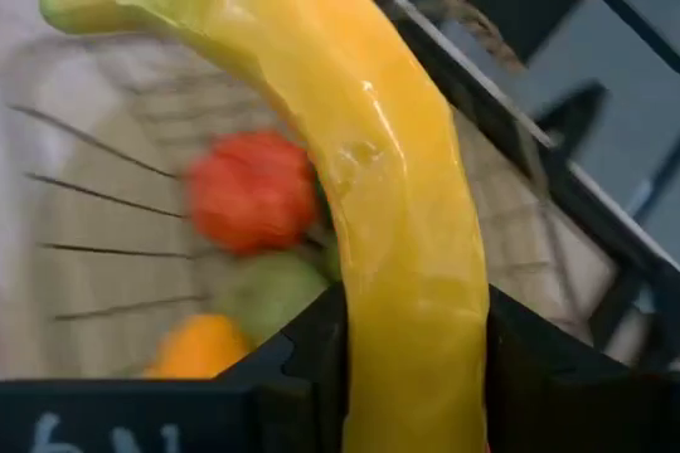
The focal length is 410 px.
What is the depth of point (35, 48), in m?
0.292
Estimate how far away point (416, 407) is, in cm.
8.0
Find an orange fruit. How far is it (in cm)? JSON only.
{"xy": [204, 346], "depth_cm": 19.4}
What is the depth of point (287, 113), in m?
0.083
